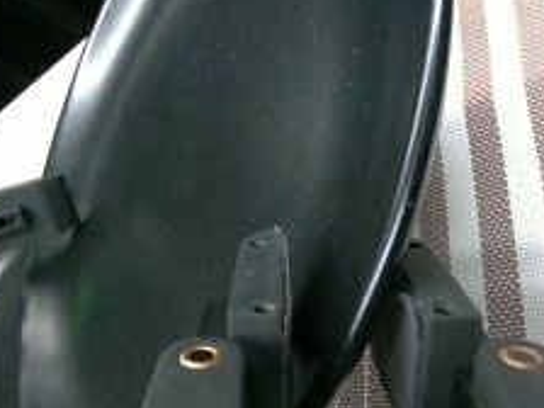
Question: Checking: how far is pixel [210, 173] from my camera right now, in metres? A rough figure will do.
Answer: 0.18m.

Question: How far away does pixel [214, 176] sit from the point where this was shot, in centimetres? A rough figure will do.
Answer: 18cm.

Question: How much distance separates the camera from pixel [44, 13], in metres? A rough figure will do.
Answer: 1.57m.

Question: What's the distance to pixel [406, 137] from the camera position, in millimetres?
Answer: 78mm.

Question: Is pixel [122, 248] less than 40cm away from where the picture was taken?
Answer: Yes.

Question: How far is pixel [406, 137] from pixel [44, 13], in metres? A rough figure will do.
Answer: 1.72m.

